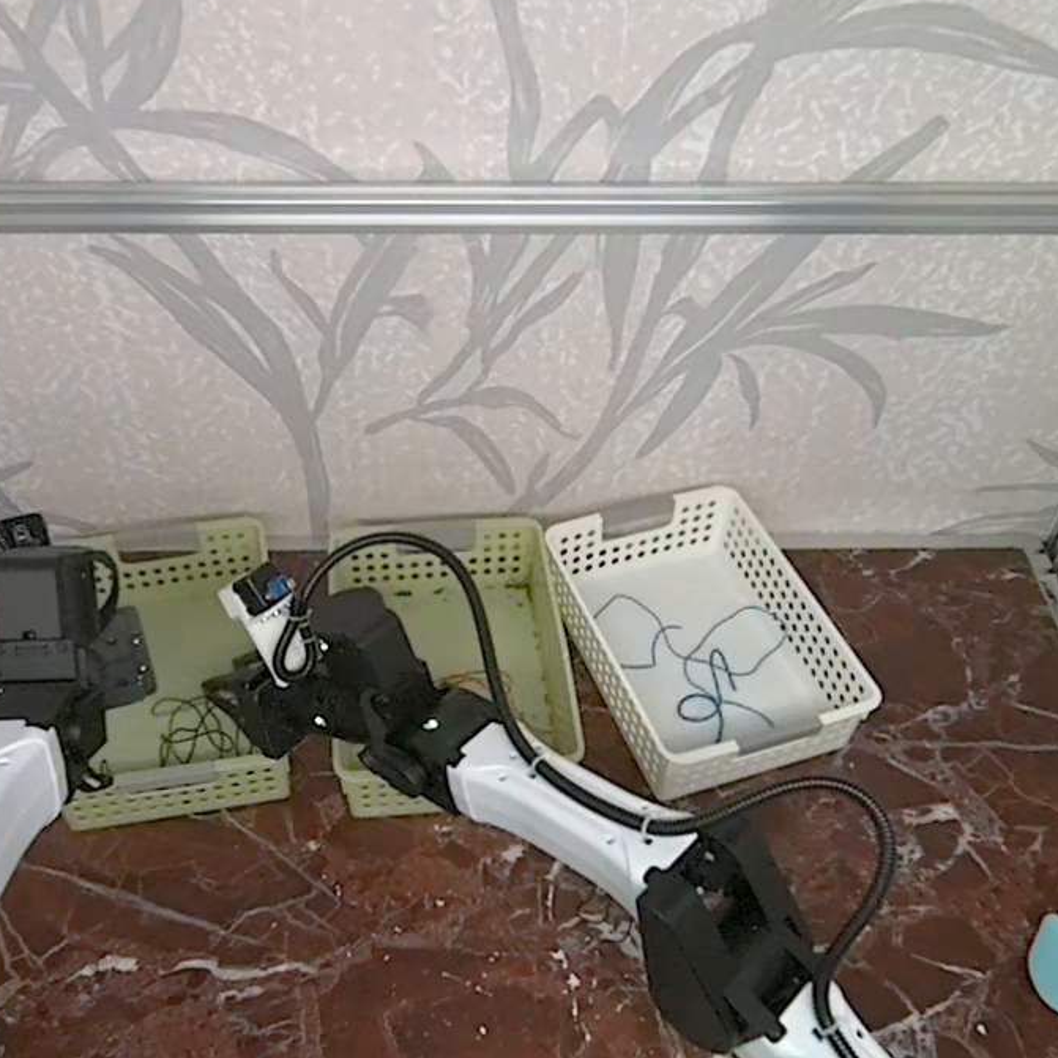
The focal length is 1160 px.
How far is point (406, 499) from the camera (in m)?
1.237
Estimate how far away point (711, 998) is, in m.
0.683
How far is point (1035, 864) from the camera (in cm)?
100.3
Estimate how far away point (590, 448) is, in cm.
119.7
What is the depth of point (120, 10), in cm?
86.7
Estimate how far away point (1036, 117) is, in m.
0.937
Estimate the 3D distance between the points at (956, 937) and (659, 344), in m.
0.589
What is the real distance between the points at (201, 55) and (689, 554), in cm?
64.7
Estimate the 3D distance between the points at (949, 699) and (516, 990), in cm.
51.7
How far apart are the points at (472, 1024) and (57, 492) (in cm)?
70.9
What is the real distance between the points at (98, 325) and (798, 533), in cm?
75.4
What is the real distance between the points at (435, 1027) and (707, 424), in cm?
64.6
